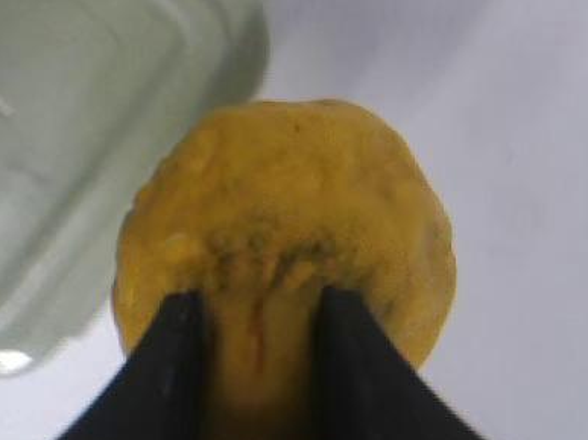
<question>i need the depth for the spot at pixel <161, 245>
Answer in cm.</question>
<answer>11.6 cm</answer>
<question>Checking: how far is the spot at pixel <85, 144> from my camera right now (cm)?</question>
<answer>24.9 cm</answer>
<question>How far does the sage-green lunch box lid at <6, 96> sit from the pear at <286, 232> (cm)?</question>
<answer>16.6 cm</answer>
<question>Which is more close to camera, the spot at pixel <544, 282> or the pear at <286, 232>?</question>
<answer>the pear at <286, 232></answer>
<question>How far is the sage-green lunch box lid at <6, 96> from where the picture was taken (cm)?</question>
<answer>24.4 cm</answer>
